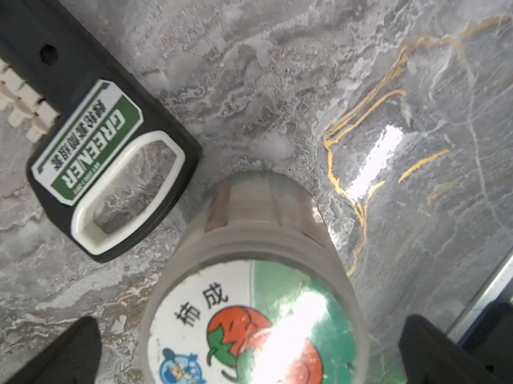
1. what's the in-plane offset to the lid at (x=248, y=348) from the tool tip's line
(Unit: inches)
0.1 inches to the left and 0.8 inches down
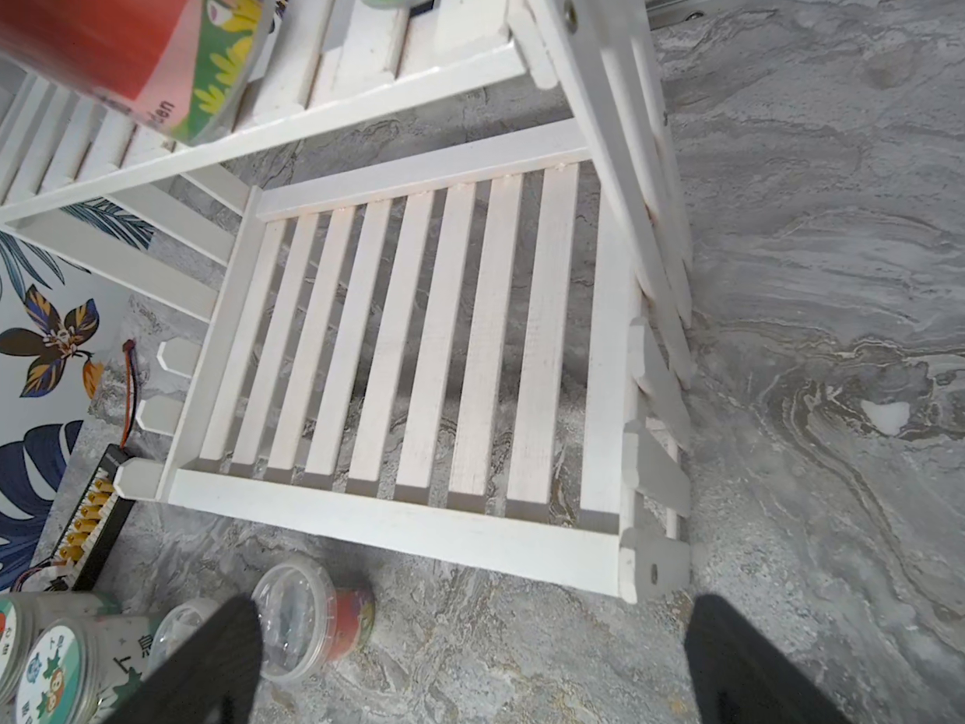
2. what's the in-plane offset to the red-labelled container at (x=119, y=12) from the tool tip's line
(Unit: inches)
3.7 inches to the left and 3.8 inches up
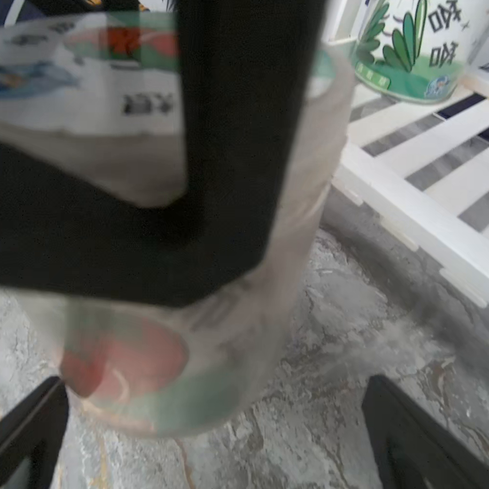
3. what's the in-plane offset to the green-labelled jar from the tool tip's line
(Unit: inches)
5.3 inches to the right and 3.7 inches up
